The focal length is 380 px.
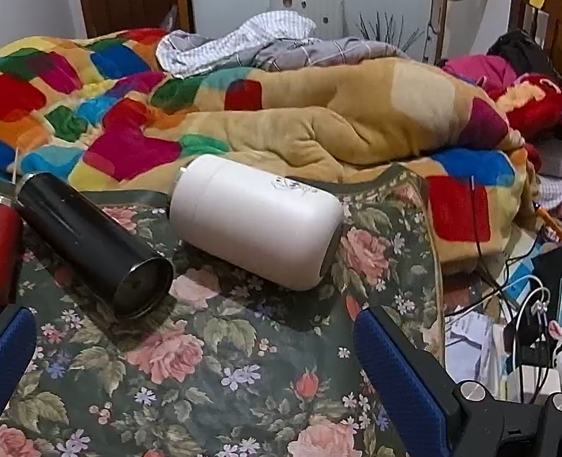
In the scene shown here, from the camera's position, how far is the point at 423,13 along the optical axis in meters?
1.822

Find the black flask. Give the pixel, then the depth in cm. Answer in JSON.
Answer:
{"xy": [93, 241], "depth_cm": 27.1}

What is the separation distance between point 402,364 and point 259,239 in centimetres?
19.9

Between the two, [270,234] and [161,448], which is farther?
[270,234]

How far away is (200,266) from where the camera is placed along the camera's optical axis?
0.337 metres

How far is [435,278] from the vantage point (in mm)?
397

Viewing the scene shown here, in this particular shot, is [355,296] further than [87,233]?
Yes

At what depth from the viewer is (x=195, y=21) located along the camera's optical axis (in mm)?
1871

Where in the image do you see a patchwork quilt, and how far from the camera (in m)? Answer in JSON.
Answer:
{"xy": [203, 119], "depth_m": 0.690}

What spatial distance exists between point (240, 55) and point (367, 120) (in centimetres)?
35.1

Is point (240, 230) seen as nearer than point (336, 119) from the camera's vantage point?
Yes

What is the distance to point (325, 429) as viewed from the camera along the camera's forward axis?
0.240 meters

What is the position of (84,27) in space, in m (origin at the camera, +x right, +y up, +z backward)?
(-1.435, 1.560, -2.309)

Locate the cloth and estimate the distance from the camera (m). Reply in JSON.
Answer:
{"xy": [203, 412], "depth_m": 0.244}

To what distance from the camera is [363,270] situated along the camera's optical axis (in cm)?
37.6

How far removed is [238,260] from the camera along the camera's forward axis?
0.307 meters

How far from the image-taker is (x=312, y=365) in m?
0.277

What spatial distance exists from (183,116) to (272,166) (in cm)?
22.3

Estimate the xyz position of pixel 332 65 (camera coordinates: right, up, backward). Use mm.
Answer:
(113, 315, -696)

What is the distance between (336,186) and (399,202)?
10.5 centimetres
